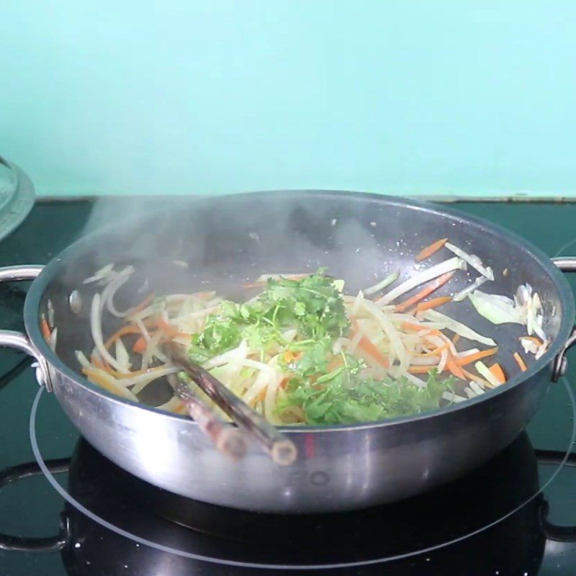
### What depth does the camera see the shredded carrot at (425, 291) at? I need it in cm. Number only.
60

